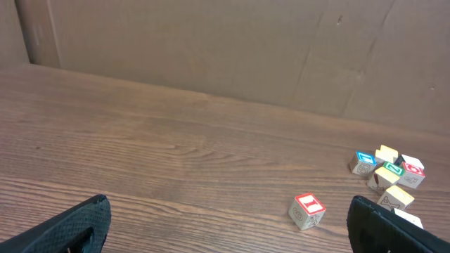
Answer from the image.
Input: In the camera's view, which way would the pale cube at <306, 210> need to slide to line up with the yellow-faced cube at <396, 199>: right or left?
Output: right
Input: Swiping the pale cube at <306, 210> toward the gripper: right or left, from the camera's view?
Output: left
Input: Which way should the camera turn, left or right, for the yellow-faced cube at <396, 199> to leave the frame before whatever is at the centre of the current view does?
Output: left
